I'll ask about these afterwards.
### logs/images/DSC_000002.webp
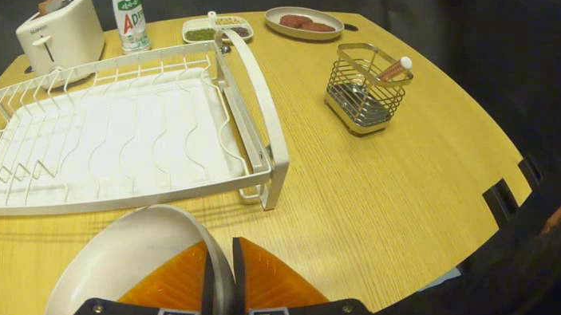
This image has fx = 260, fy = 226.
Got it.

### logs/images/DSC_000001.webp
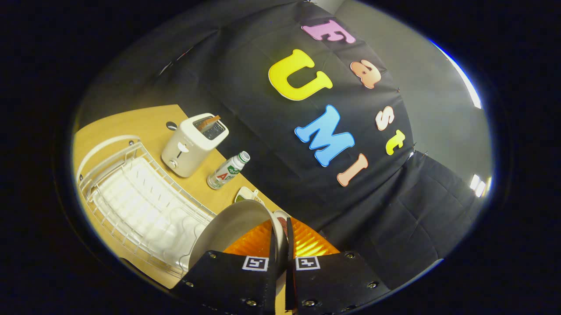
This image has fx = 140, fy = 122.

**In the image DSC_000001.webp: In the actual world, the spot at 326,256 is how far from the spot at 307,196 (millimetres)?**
977

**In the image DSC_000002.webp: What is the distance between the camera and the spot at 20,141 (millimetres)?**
245

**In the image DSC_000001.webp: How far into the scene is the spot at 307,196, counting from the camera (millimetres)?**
1008

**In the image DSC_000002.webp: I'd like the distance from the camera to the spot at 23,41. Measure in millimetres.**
234

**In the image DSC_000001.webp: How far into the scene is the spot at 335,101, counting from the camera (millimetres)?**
736

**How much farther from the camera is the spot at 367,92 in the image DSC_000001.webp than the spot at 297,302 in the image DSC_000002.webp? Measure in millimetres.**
639

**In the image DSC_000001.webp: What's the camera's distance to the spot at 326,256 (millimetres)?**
66

